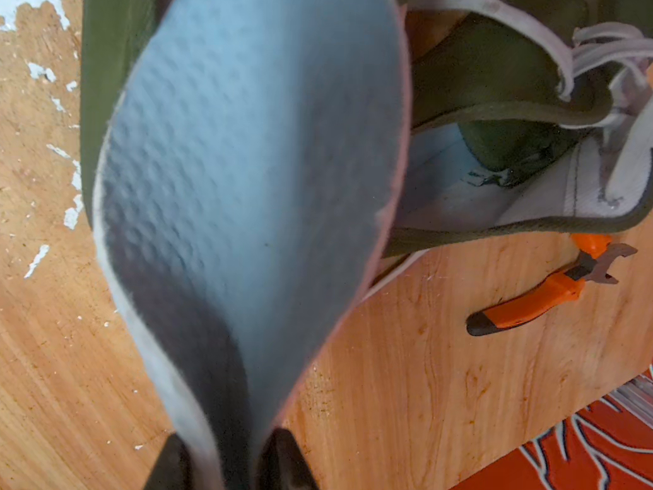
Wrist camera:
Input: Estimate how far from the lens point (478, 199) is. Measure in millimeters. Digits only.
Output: 241
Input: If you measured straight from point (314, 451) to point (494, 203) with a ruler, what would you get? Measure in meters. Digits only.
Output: 0.244
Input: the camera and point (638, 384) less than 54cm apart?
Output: no
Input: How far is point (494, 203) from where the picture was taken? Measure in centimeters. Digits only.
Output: 23.6
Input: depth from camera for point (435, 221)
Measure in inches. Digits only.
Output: 9.2
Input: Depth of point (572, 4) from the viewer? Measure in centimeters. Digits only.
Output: 19.9
